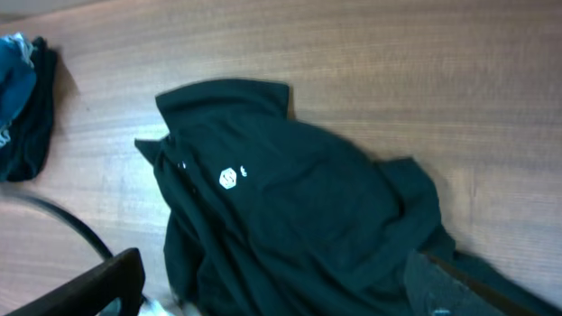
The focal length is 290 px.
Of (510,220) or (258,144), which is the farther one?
(258,144)

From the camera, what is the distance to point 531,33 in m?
0.29

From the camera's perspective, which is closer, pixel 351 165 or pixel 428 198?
pixel 428 198

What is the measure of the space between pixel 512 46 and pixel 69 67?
651 millimetres

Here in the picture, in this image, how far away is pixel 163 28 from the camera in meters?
0.45

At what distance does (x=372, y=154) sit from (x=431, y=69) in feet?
0.37

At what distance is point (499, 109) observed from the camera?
28.9 cm

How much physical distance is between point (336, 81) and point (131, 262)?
0.31m

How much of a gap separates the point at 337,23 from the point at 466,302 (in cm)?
35.7

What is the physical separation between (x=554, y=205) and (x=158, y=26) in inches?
21.41

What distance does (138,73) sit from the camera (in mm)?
455

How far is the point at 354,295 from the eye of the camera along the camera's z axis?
0.991 feet

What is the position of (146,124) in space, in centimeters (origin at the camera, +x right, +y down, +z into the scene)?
(-19.9, -5.0, 43.2)

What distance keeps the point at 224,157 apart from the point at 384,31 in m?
0.24

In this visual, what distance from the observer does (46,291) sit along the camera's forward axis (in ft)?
1.44

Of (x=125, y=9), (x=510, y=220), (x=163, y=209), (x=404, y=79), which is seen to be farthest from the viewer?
(x=125, y=9)

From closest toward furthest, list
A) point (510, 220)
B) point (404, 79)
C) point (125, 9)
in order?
point (510, 220)
point (404, 79)
point (125, 9)

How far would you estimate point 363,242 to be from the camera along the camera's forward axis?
0.31 meters

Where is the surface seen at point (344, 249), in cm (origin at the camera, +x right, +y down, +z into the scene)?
(6.7, 9.7, 31.0)

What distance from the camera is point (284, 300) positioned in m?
0.32

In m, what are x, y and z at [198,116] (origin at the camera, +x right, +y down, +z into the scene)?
(-0.111, -0.055, 0.389)

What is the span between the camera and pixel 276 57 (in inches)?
14.96

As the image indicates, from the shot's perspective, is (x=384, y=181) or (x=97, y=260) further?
(x=97, y=260)
